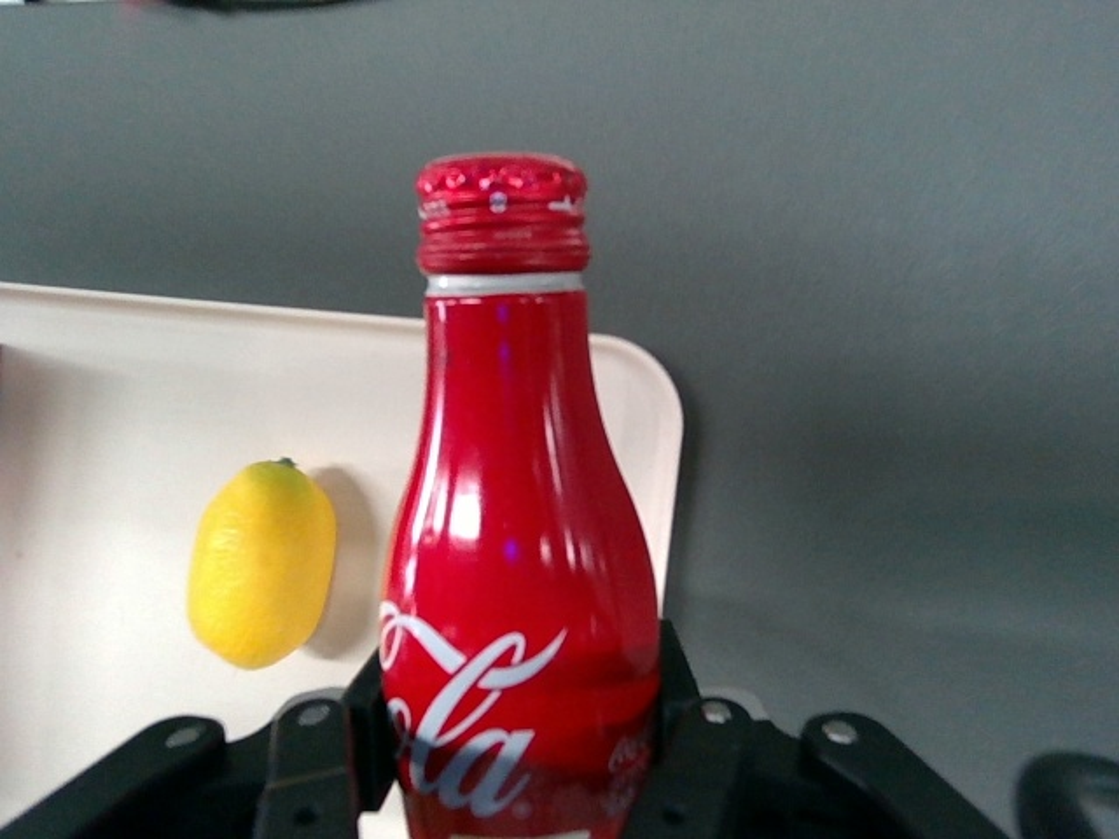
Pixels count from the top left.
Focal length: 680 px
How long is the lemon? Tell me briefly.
Maybe 0.078 m.
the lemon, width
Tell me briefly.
I'd estimate 0.049 m.
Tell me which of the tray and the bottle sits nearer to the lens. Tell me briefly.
It looks like the bottle is nearer.
